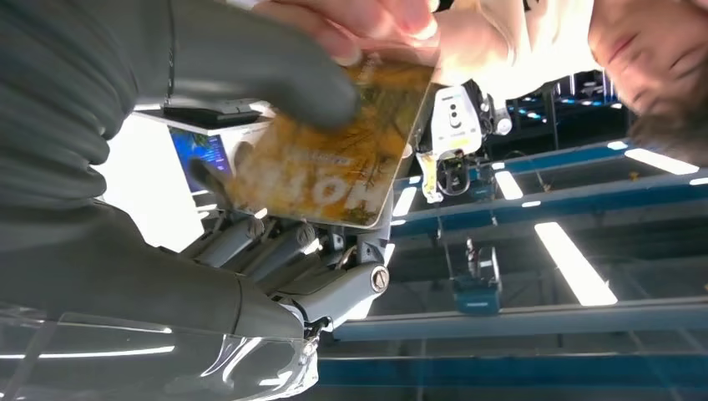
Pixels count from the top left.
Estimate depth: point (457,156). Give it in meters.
2.16m
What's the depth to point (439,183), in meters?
2.23m
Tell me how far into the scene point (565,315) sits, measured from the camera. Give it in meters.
2.32m
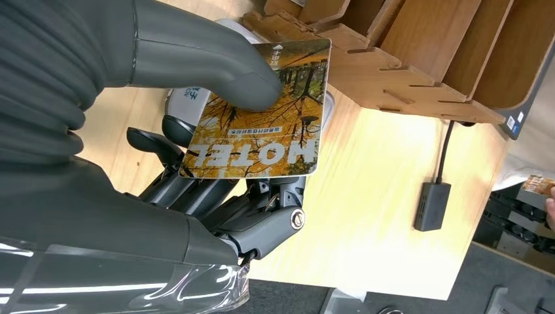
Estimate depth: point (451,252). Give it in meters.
0.63m
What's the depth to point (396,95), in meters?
0.24m
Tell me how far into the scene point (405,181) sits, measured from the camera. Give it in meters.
0.45m
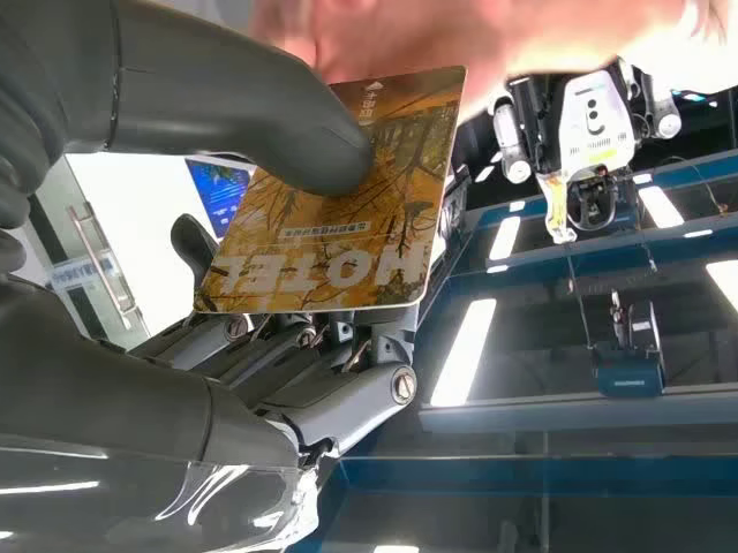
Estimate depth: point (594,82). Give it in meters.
1.90m
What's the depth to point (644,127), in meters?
2.02m
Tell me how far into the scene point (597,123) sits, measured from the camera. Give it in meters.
1.93m
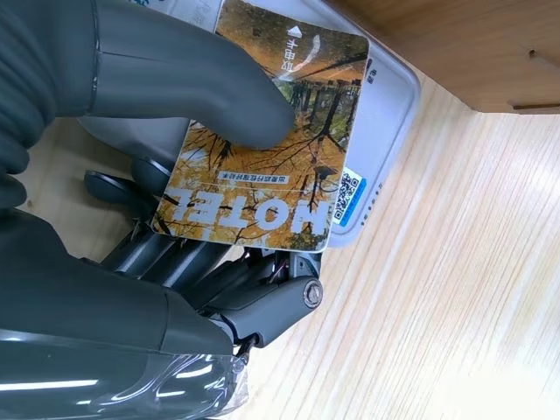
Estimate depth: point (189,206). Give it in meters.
0.13m
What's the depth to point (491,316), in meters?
0.30m
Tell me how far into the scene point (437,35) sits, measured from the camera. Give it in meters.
0.17m
